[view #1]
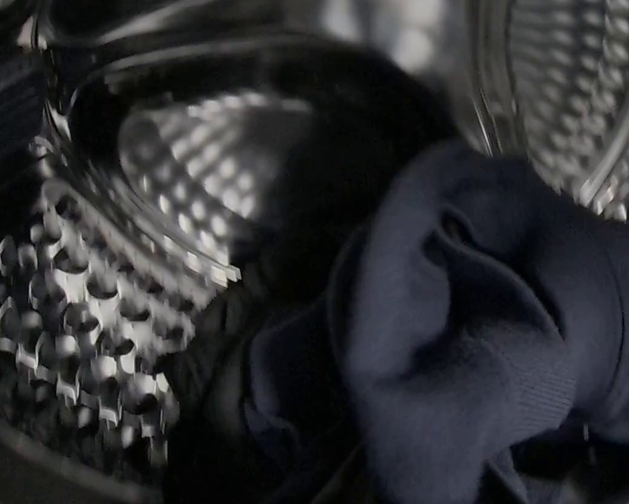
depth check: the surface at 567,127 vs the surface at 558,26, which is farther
The surface at 567,127 sits farther back.
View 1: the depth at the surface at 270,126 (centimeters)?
It's 21.1 cm away.
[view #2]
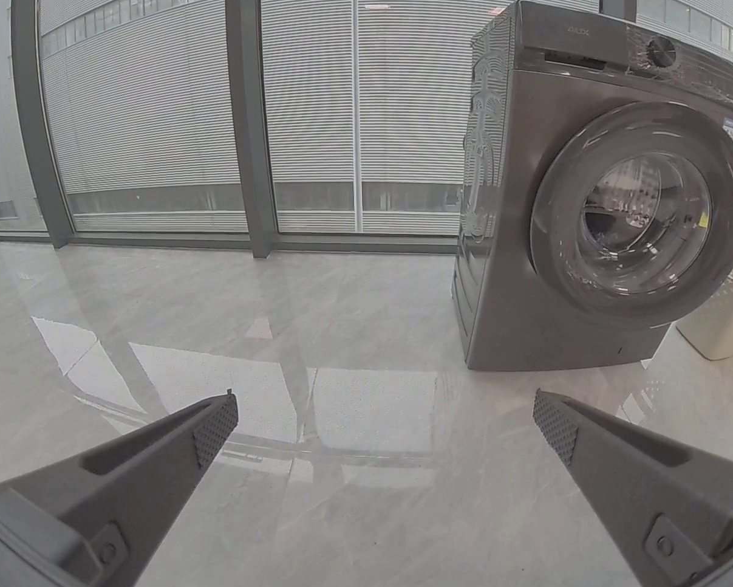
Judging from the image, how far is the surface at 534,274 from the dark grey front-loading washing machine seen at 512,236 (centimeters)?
Looks like 10.9 cm.
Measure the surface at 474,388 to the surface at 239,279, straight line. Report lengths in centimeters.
94.1 cm
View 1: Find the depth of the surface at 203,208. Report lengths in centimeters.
26.9 cm or so.
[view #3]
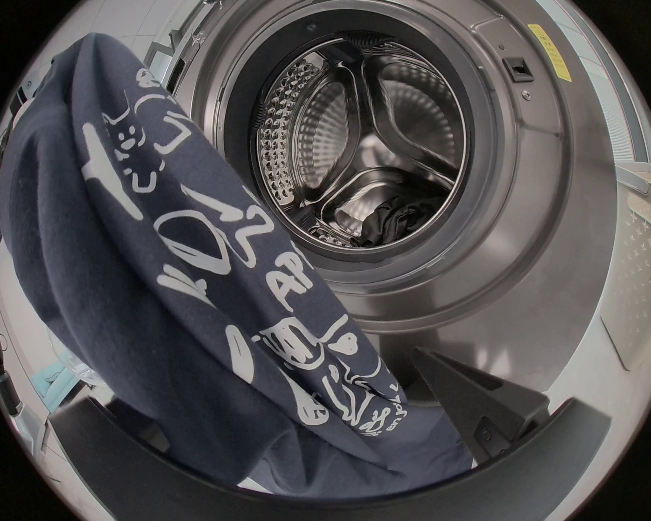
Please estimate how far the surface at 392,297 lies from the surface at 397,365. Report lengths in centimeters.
Roughly 13.6 cm in a straight line.
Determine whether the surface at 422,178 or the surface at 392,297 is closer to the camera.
It's the surface at 392,297.
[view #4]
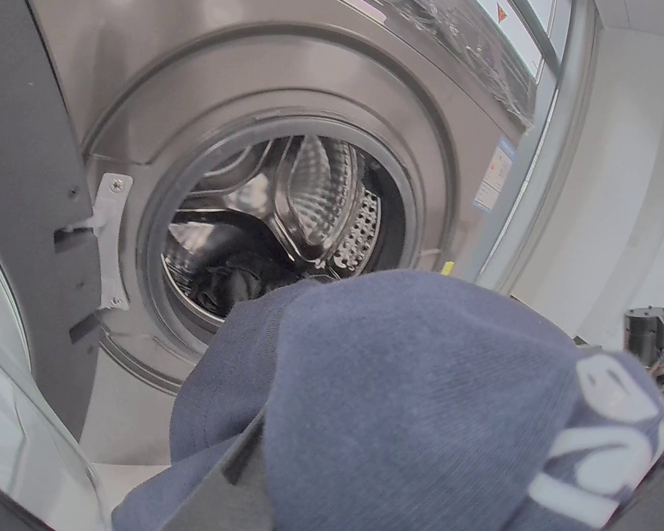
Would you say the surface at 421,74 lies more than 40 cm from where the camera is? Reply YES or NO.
NO.
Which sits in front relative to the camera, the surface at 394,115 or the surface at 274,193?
Going with the surface at 394,115.
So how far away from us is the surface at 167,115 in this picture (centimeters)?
I'd say 15.4 cm.
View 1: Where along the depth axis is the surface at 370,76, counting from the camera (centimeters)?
Around 16.7 cm.
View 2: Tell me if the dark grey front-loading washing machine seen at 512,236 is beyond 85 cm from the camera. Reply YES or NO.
NO.
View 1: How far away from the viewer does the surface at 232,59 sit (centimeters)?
17.4 cm or so.
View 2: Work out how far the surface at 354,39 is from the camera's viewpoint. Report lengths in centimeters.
95.2 cm, roughly.
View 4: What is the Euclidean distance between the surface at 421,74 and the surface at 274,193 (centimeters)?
They're about 36.1 cm apart.
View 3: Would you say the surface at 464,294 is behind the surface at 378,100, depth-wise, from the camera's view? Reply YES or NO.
NO.
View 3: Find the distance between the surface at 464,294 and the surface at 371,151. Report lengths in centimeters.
About 36.5 cm, straight-line.
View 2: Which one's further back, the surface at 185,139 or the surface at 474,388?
That's the surface at 185,139.
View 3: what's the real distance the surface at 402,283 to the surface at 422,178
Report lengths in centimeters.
My estimate is 30.6 cm.
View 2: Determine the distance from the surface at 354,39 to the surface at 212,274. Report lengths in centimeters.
roughly 111.0 cm
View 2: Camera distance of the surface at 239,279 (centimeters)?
Close to 121.7 cm.
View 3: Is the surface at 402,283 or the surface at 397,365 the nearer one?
Looks like the surface at 402,283.
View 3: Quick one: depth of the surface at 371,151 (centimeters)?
About 36.7 cm.
